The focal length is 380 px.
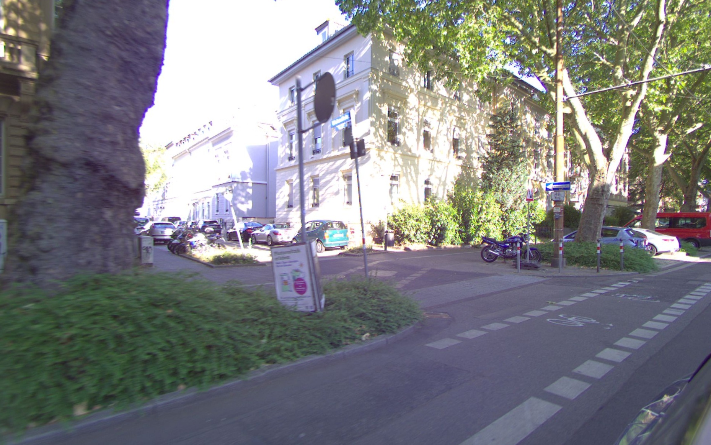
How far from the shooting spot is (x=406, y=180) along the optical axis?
23.6m

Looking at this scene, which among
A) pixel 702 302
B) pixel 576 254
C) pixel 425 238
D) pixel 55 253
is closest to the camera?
pixel 55 253

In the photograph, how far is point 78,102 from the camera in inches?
147

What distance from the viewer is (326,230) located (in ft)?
60.5

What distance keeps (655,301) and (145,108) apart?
9.20 meters

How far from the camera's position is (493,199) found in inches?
903

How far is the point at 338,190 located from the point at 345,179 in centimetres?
78

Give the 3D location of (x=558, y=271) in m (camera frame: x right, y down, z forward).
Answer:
(6.16, 1.44, 11.63)

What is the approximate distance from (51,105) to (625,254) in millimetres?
15635

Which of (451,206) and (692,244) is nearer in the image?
(451,206)

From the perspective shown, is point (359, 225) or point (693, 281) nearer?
point (693, 281)

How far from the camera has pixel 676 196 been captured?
6848 cm

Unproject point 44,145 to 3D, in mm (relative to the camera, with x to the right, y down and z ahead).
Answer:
(-3006, -716, 3620)

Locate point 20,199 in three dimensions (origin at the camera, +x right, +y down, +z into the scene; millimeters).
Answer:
(-3305, -213, 3693)

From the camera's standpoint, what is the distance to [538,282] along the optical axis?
10.2 meters

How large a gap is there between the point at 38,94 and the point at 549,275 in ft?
39.4

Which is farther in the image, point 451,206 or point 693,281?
point 451,206

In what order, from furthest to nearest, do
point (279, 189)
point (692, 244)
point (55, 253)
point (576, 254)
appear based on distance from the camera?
1. point (279, 189)
2. point (692, 244)
3. point (576, 254)
4. point (55, 253)

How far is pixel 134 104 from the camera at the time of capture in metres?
4.16

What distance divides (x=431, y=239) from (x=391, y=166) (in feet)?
16.8

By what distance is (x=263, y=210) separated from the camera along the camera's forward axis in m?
41.1

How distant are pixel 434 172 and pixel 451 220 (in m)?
6.68

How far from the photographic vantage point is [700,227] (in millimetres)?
25024
